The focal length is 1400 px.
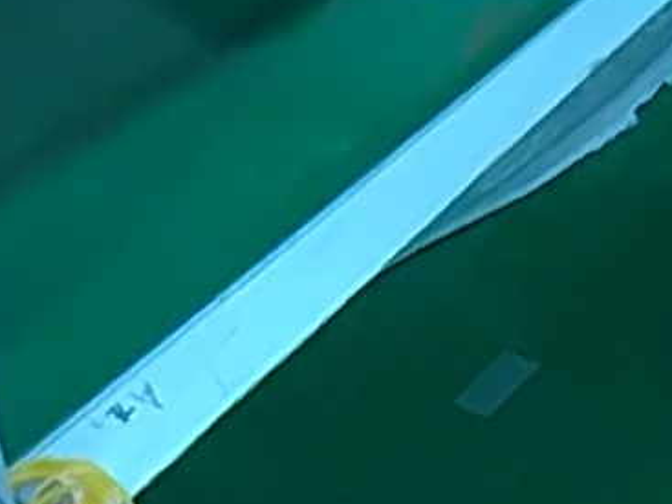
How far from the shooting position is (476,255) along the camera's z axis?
0.53 metres

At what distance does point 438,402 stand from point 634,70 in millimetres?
265

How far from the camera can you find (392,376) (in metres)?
0.48

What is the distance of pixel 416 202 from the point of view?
0.57 metres

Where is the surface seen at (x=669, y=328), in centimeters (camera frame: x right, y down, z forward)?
(12.2, 2.8, 50.4)

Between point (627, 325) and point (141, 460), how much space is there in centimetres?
18.5

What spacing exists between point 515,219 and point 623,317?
0.200 feet

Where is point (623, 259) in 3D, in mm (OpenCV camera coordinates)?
(111, 3, 538)

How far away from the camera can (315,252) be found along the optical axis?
0.53m

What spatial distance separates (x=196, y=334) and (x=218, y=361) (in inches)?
0.79

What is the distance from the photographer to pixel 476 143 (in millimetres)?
603

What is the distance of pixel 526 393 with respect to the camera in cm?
46.4

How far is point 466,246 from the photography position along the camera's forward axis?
0.54 m

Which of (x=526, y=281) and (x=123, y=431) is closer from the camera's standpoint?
(x=123, y=431)

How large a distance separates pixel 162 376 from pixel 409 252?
0.11 meters

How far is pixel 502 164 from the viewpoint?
23.04 inches

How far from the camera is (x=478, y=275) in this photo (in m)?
0.53

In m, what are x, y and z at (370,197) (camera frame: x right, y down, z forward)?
(0.014, -0.022, 0.568)

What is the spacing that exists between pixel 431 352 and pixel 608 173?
0.462 ft
